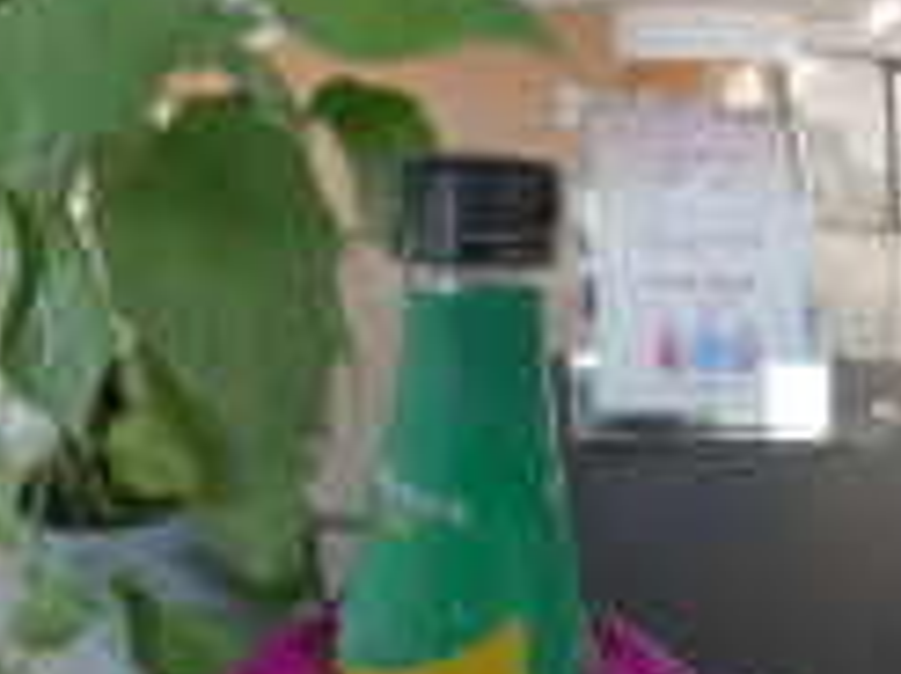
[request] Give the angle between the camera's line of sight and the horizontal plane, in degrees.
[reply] 13
